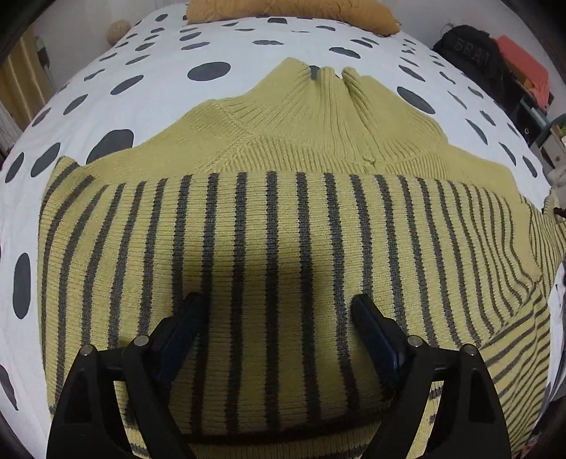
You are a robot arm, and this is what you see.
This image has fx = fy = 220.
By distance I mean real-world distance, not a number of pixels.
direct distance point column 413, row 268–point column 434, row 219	4.3 centimeters.
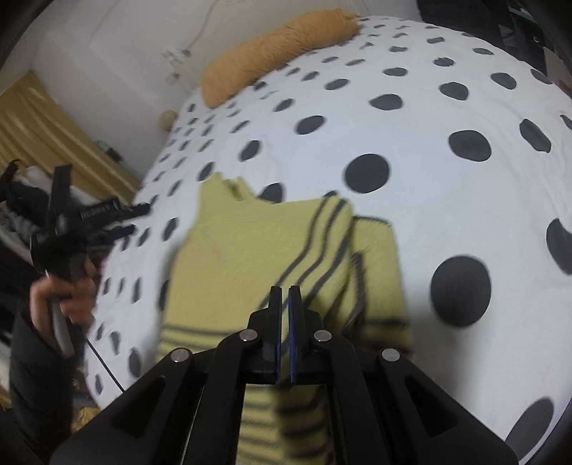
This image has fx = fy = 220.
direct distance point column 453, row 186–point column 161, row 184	80.5 centimeters.
